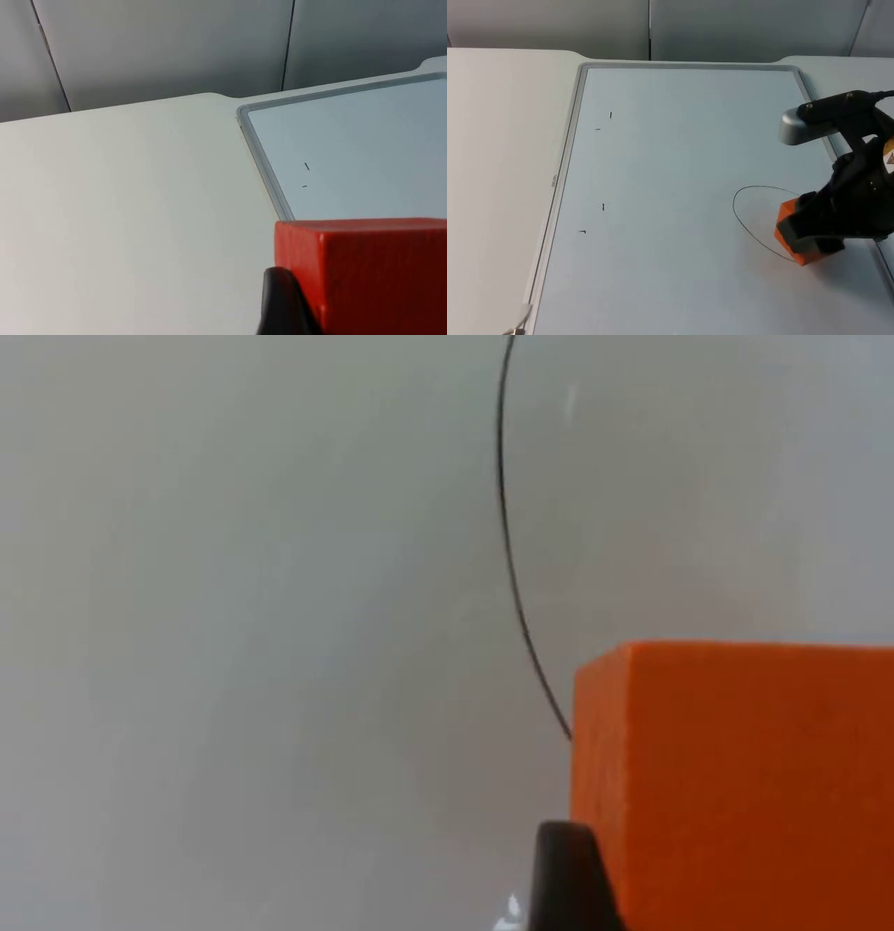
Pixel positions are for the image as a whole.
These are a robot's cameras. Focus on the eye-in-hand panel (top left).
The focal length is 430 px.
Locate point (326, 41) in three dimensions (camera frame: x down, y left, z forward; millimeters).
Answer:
(-241, -180, 777)

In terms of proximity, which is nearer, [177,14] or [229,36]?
[177,14]

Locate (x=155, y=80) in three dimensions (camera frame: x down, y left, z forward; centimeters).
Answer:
(-17.0, 12.8, 77.1)

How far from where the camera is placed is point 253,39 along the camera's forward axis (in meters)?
0.75

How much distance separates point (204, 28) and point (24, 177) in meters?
0.37

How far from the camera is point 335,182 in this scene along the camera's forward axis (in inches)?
23.82

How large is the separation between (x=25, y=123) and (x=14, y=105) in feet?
0.24

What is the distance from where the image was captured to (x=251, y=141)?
665 millimetres

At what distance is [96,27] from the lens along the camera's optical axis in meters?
0.68

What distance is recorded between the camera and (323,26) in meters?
0.75

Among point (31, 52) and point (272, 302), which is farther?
point (31, 52)

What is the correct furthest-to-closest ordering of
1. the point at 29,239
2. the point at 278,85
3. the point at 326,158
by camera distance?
1. the point at 278,85
2. the point at 326,158
3. the point at 29,239

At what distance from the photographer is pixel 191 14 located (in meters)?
0.69

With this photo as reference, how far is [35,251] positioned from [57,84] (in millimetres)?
322

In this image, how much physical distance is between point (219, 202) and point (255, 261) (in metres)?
0.10

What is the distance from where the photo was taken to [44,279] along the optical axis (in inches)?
20.35

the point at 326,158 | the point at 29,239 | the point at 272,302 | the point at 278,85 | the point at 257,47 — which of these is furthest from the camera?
the point at 278,85

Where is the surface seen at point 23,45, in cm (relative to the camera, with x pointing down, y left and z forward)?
(-20.2, 31.6, 67.4)

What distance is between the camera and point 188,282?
0.51 metres

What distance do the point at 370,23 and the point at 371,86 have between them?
11.9 centimetres

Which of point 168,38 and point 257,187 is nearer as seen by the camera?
point 257,187

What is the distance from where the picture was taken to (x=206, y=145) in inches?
26.23

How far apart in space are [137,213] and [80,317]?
0.497ft
